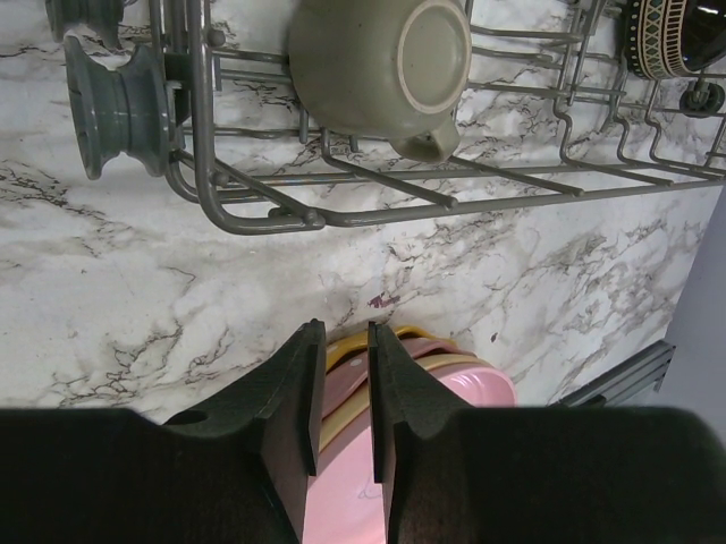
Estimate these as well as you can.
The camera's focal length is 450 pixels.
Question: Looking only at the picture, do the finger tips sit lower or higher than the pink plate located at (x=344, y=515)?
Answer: The finger tips are higher in the picture.

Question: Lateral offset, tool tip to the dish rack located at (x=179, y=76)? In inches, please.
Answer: I'd say 1.4 in to the left.

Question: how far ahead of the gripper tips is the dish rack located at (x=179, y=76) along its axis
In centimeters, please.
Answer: I'd say 1.6 cm.

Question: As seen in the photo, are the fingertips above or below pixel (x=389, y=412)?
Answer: The fingertips appear above pixel (x=389, y=412) in the photo.

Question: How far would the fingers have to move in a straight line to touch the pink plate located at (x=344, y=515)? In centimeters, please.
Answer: The fingertips are 18.4 cm from the pink plate located at (x=344, y=515).

